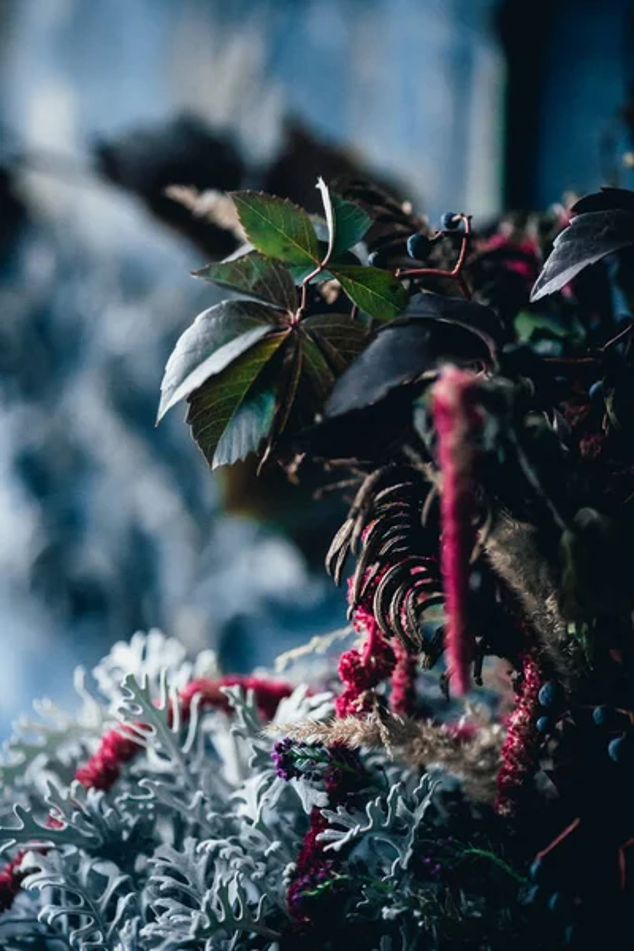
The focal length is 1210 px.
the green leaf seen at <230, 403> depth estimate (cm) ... 62.0
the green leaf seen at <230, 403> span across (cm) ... 4.1
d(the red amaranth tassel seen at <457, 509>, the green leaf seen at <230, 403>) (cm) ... 16.9
